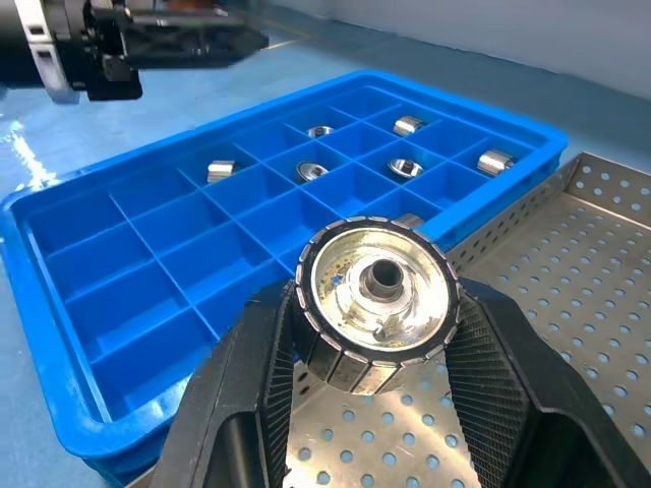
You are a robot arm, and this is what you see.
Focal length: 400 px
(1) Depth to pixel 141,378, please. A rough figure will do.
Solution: About 9 in from the camera.
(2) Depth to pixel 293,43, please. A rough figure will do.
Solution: About 30 in from the camera.
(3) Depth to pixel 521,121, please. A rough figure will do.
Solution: About 14 in from the camera.
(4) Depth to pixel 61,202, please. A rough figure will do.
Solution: About 11 in from the camera.
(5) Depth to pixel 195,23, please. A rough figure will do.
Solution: About 8 in from the camera.
